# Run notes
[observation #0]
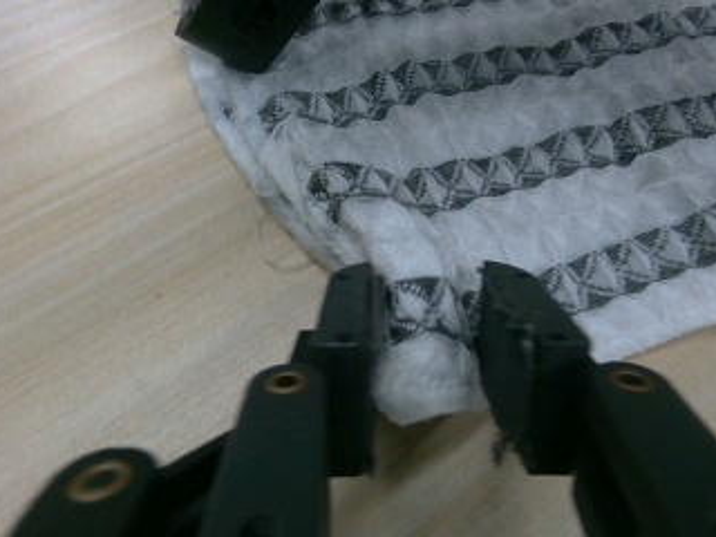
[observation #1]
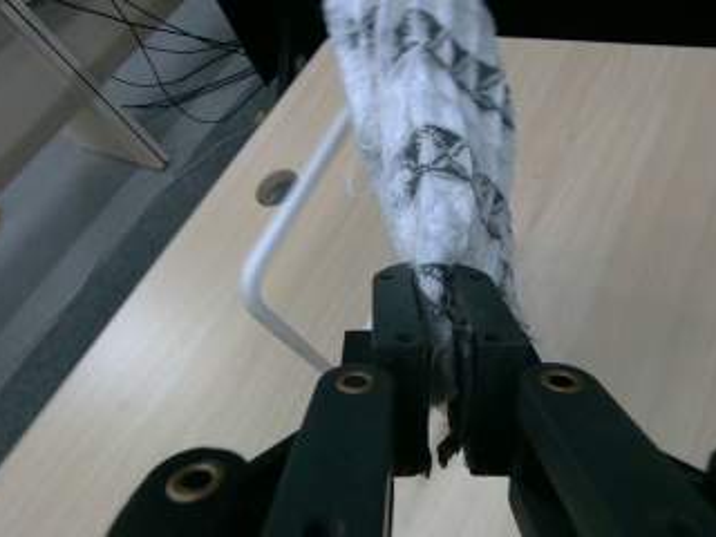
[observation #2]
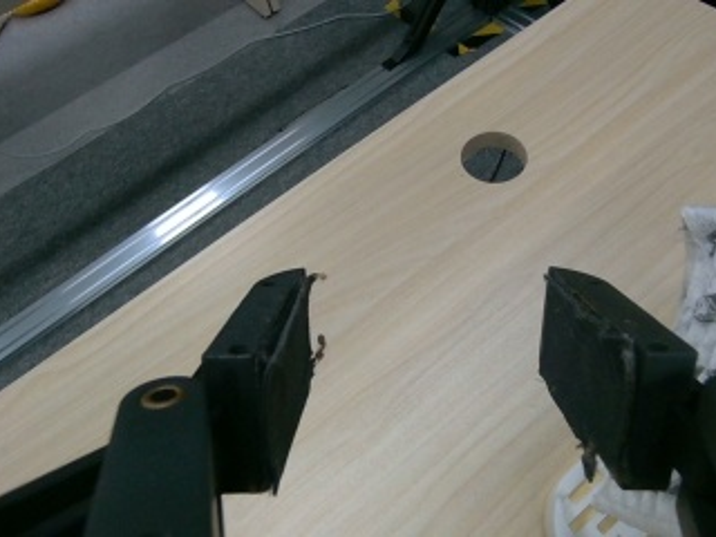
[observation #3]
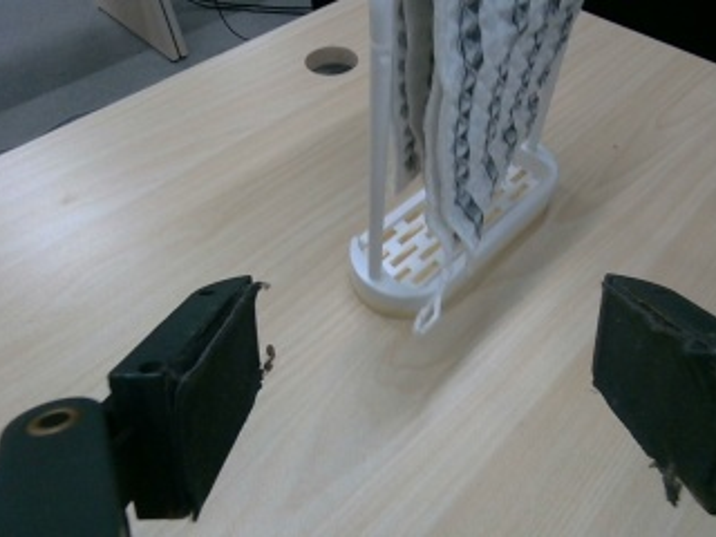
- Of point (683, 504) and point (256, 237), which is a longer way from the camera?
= point (256, 237)
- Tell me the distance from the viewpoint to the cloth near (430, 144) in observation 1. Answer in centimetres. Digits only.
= 11.8
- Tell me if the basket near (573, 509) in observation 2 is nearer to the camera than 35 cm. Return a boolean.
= True
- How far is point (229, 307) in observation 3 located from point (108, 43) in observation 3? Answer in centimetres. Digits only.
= 194.1
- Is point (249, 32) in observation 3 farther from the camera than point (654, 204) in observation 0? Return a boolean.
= True
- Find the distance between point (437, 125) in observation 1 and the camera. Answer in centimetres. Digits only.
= 11.9
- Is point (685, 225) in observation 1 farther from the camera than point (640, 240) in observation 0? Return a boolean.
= True
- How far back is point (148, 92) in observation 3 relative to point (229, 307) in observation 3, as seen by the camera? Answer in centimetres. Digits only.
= 34.5
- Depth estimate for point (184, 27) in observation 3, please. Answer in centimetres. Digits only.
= 171.0
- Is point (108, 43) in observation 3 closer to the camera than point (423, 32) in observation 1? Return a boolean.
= False
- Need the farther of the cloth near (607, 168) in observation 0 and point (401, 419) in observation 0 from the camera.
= cloth near (607, 168) in observation 0
